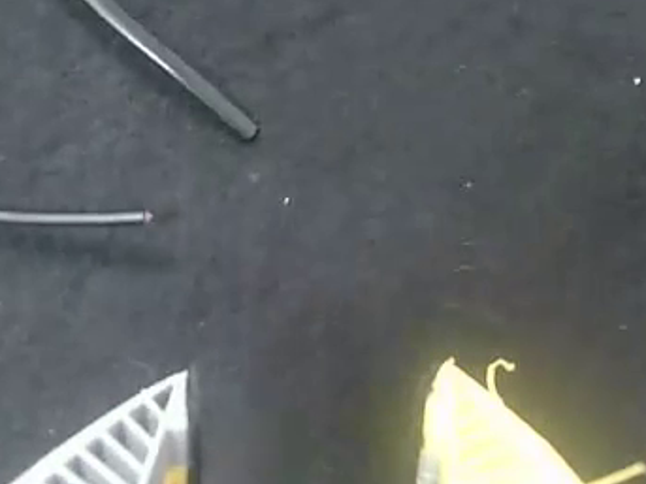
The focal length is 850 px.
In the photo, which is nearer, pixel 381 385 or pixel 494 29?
pixel 381 385

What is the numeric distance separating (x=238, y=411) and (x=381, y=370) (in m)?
0.034

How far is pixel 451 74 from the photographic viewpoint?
21.4 cm

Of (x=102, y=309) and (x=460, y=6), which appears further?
(x=460, y=6)

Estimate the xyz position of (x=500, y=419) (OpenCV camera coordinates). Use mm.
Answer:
(21, 21, 103)

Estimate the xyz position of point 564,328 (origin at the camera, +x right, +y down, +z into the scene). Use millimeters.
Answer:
(57, 20, 204)

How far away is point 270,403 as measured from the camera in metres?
0.189

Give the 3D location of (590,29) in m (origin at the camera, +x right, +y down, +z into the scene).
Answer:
(0.068, -0.054, 0.224)

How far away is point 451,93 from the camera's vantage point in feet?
0.698

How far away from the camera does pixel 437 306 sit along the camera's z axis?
0.199 metres

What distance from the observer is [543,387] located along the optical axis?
0.199 meters

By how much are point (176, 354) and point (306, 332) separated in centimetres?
3.0

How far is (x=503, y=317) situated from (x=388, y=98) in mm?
59

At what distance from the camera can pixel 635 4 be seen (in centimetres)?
22.8

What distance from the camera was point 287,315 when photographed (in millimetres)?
193

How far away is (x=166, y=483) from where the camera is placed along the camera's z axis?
0.339 ft

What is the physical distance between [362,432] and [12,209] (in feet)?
0.304

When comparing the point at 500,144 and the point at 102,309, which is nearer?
the point at 102,309

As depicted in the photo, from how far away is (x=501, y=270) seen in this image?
8.03 inches

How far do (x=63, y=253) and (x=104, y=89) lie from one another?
4.0cm
